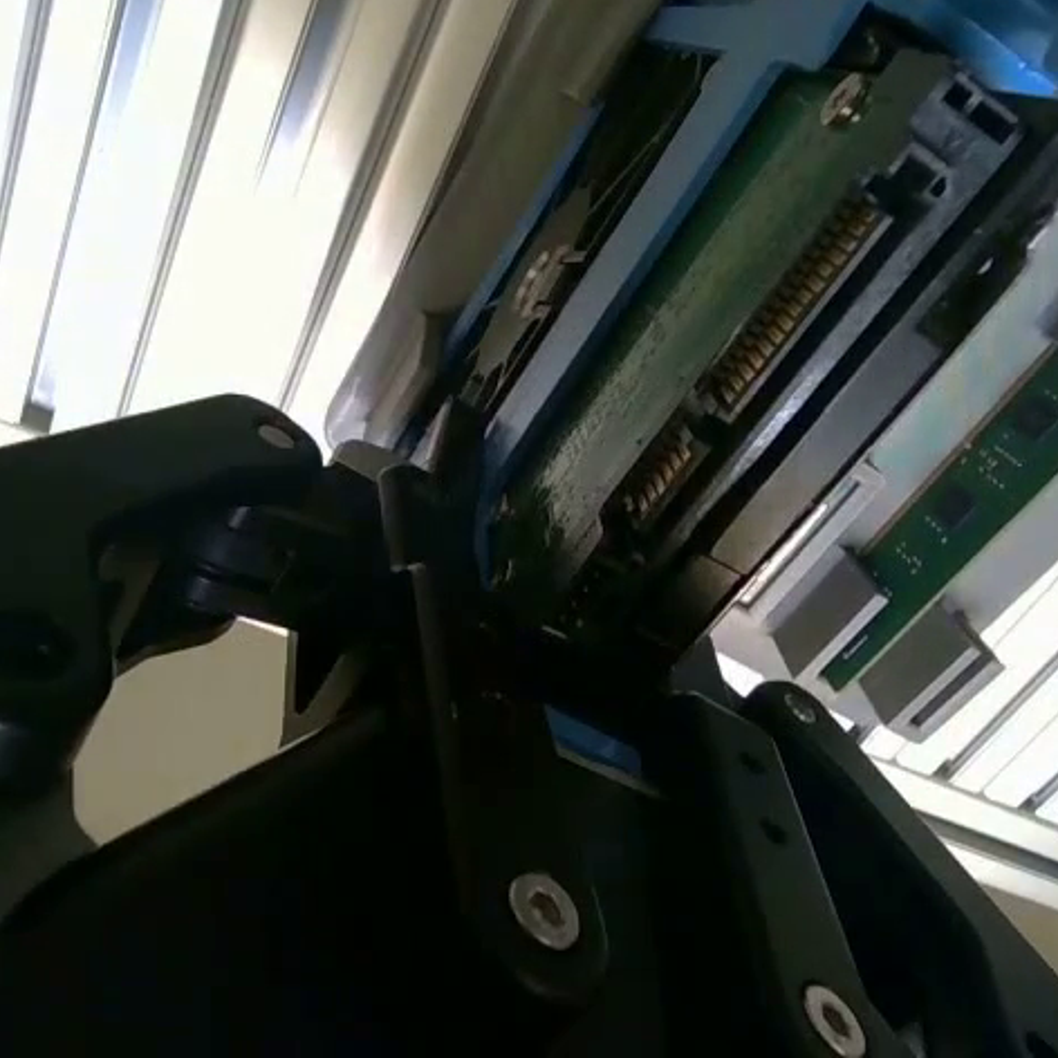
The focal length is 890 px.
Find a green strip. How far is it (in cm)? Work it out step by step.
Position in the image: (1005, 465)
Edge pixels: (966, 441), (1028, 504)
Size in the image = √((1028 − 966)² + (504 − 441)²) = 88 px
Actual size ≈ 2.2 cm
Distance = focal length × actual size / size in the image = 890 × 2.2 / 88 = 22.3 cm
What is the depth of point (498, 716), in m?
0.084
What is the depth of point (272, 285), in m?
0.223
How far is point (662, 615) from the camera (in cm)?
10.7
